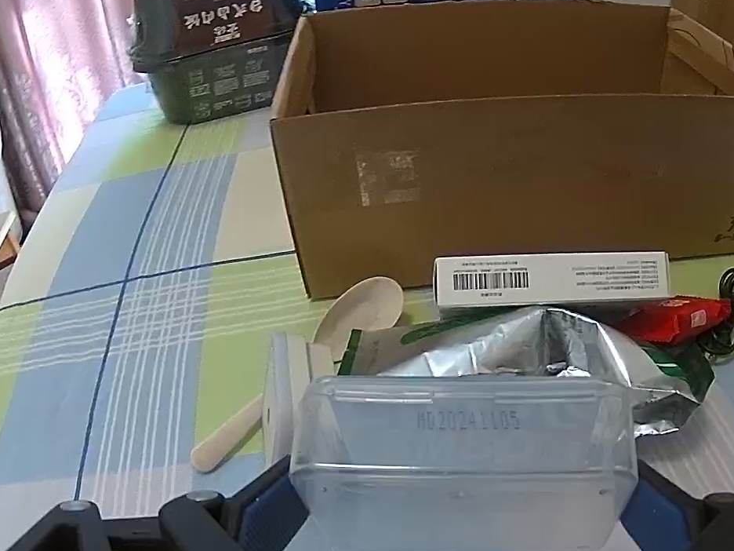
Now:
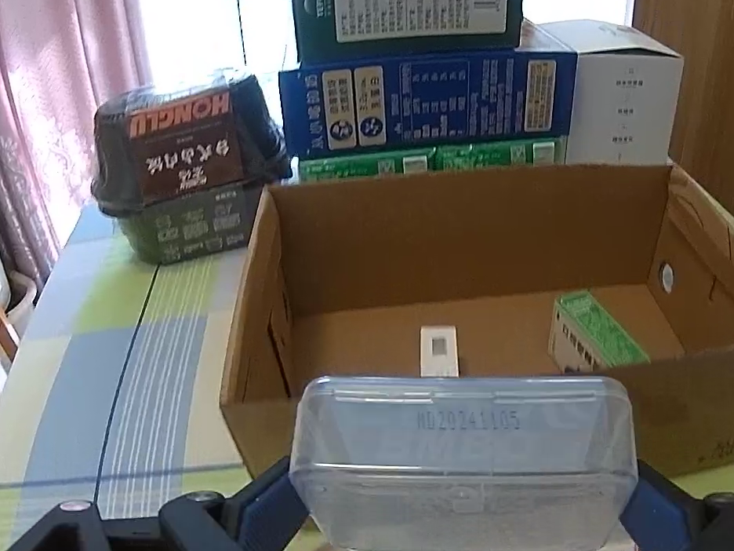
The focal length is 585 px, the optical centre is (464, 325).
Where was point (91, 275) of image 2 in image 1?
[120, 141]
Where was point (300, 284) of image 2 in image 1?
[330, 110]
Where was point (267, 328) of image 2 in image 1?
[305, 111]
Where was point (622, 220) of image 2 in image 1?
[627, 56]
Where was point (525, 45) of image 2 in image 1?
out of view
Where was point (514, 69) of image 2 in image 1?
out of view
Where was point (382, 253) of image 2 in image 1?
[408, 78]
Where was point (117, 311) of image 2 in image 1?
[147, 160]
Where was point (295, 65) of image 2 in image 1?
out of view
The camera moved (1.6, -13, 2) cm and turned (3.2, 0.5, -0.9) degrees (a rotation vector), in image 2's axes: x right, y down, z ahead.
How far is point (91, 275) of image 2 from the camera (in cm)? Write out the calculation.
Match in image 1: (120, 141)
Lens distortion: too large to triangulate
Estimated depth ≈ 54.0 cm
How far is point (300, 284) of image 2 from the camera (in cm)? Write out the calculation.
Match in image 1: (330, 110)
Lens distortion: too large to triangulate
Estimated depth ≈ 47.2 cm
